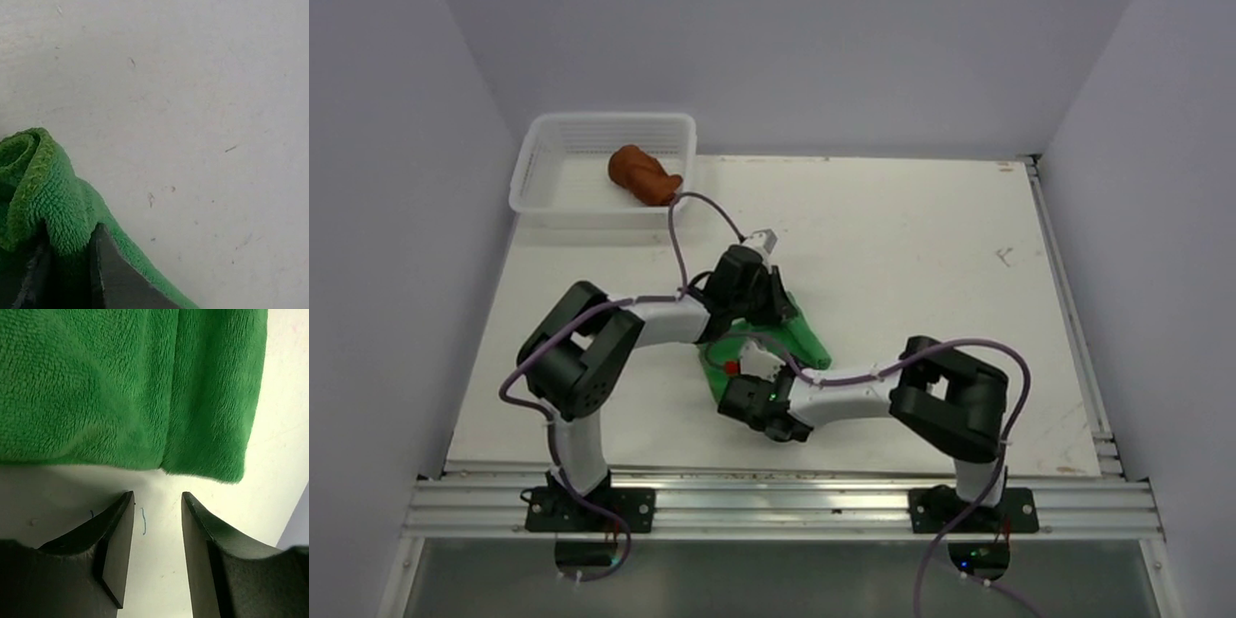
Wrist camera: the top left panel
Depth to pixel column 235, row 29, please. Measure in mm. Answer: 236 millimetres from the camera.
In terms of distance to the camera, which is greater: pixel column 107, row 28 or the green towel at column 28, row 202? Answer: The more distant is pixel column 107, row 28.
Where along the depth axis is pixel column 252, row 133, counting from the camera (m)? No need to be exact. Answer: Roughly 0.25 metres.
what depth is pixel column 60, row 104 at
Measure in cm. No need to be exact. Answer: Somewhere near 17 centimetres.
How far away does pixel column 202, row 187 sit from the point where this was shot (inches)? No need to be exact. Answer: Approximately 9 inches.
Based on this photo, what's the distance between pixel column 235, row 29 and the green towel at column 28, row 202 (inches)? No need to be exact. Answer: They're about 6 inches apart.
